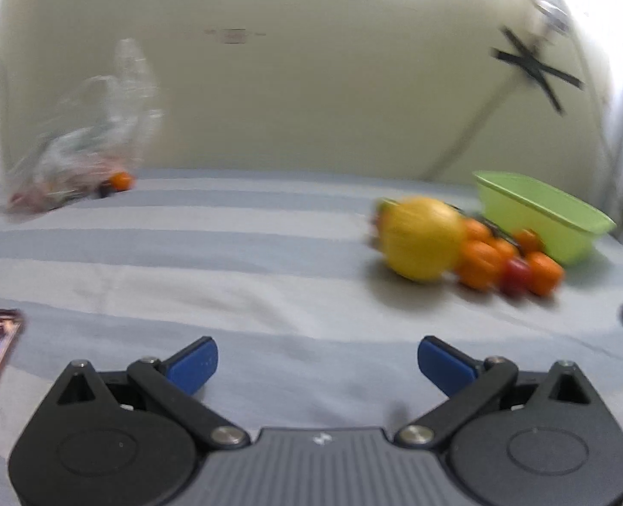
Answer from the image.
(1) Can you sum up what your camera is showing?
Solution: I see my open gripper in front of a cloth-covered surface with a pile of fruit, a green plastic container and a clear plastic bag on it.
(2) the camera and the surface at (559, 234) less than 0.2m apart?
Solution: Nope
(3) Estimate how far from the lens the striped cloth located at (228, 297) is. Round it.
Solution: 0.21m
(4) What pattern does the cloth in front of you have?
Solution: Wide grey-blue and white stripes
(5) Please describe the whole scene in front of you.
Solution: A cloth covers the surface in front of me, with a clear plastic bag at the back left and a group of round orange, red and yellow fruits on the right beside a light green plastic container. Behind it is a plain pale wall with black tape stuck on it in a cross shape. My two gripper fingers with blue pads are open at the bottom of the view, with nothing between them.
